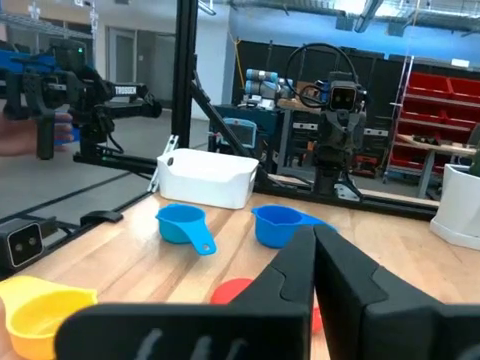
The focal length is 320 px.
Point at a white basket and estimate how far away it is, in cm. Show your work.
Pixel: (208, 178)
Endpoints: (158, 171), (252, 185)
Apparent span = √((252 − 158)² + (185 − 171)²) = 95 px
Actual span ≈ 18.9 cm
Distance from the camera = focal length × actual span / apparent span = 320 × 18.9 / 95 = 63.7 cm
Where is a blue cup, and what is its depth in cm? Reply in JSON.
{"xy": [190, 233], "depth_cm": 44.7}
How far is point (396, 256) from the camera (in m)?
0.54
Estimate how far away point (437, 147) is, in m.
2.97
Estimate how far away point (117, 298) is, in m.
0.35
